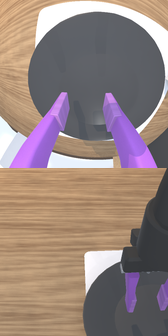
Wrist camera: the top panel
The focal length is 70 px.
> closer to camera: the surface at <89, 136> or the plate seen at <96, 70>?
plate seen at <96, 70>
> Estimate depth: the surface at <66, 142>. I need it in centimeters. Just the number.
22.2
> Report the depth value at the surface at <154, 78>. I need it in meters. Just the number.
0.080
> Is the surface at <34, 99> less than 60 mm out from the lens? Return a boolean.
false
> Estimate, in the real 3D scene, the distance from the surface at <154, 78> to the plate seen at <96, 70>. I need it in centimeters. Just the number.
9.8
